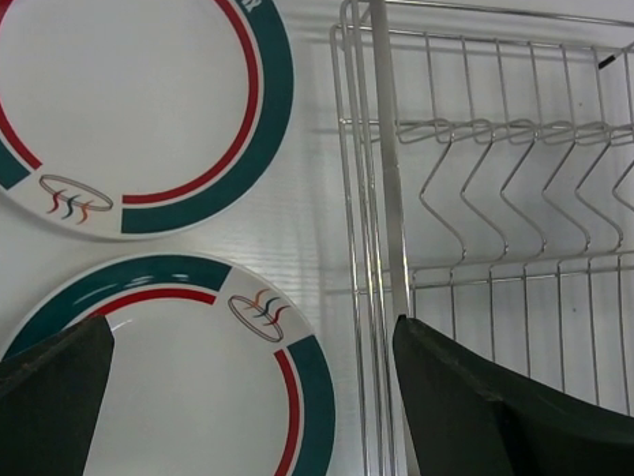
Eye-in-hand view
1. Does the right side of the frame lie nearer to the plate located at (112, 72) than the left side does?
No.
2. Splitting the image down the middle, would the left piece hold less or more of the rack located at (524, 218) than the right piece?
Less.
